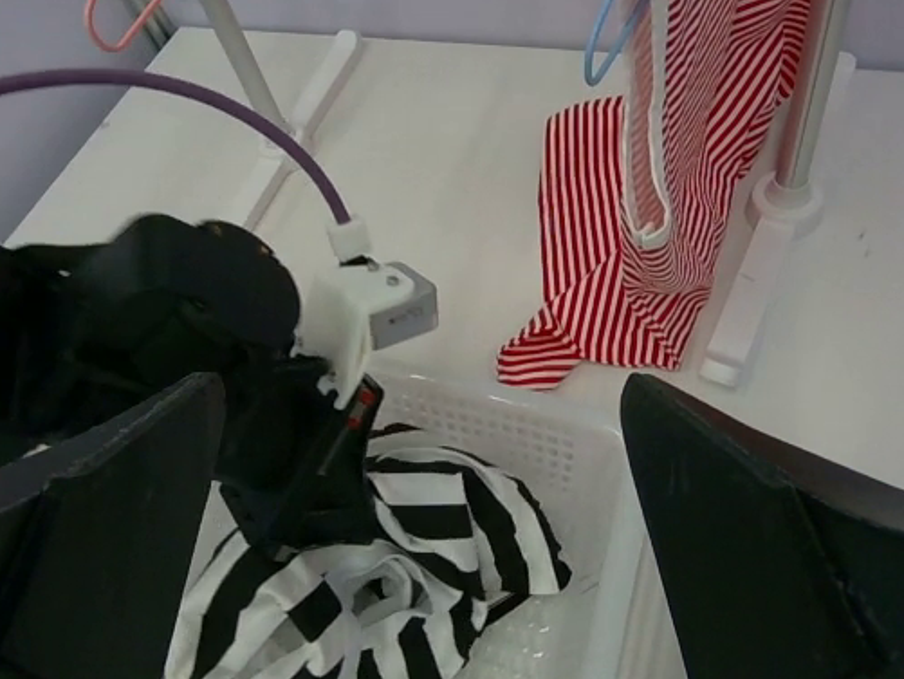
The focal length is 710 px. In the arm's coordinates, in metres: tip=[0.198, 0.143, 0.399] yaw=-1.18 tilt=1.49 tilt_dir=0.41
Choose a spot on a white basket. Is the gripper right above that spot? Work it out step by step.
White basket: at (542, 667)
Spot straight below the gripper: (570, 665)
Gap right in the picture ≈ -0.018 m
Gap up in the picture ≈ 0.000 m
Picture right, in the arm's axes = (cos(yaw), sin(yaw)) = (cos(-1.18), sin(-1.18)) = (0.381, -0.925)
Picture up, in the arm's axes = (-sin(yaw), cos(yaw)) = (0.925, 0.381)
Move = gap right · picture right + gap up · picture up = -0.018 · (0.381, -0.925) + 0.000 · (0.925, 0.381) = (-0.007, 0.017) m
New position = tip + move = (0.198, 0.143) + (-0.007, 0.017) = (0.191, 0.160) m
Length of the move = √((-0.007)² + 0.017²) = 0.018 m
Lined up (within 0.02 m)? 0.018 < 0.02, so yes
